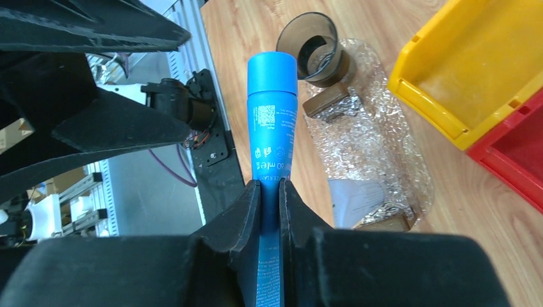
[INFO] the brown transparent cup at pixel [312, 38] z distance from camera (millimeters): 375
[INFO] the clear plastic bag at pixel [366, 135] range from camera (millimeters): 359
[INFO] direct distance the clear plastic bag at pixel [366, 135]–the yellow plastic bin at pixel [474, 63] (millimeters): 151
